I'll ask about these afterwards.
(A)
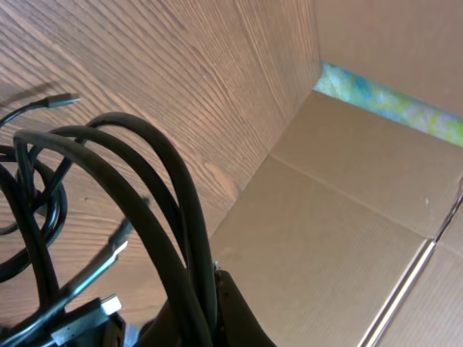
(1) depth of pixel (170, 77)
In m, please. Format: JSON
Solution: {"answer_m": 0.429}
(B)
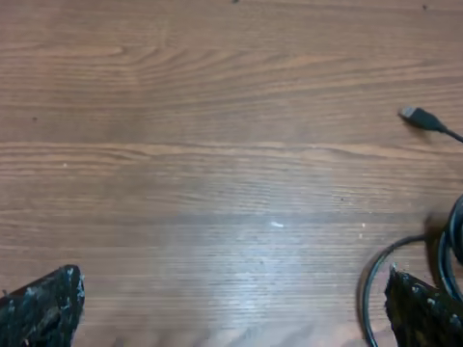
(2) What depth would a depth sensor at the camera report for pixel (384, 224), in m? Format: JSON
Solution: {"answer_m": 0.281}
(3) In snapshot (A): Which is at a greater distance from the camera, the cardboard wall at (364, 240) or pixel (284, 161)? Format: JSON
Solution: {"answer": "pixel (284, 161)"}
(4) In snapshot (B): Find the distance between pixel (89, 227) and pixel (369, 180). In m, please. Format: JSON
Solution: {"answer_m": 0.258}
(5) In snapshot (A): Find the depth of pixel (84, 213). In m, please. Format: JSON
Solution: {"answer_m": 0.431}
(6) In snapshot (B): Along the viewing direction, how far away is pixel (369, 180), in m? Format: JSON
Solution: {"answer_m": 0.299}
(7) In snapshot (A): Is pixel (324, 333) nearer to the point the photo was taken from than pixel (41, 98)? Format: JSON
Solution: {"answer": false}
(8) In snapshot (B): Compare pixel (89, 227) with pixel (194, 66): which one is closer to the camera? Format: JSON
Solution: {"answer": "pixel (89, 227)"}
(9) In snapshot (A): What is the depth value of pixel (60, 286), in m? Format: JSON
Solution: {"answer_m": 0.465}
